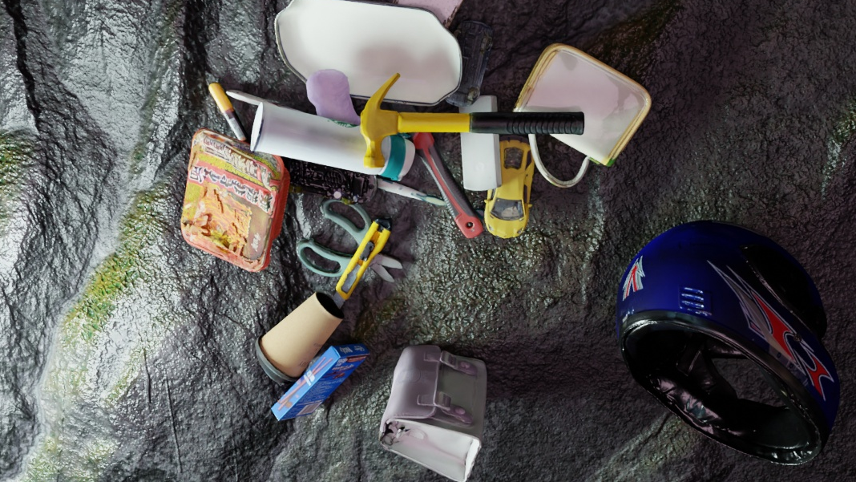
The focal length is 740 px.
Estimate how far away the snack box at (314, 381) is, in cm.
117.5
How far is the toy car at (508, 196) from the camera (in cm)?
107.3
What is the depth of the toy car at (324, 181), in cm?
109.8
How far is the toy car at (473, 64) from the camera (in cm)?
103.3
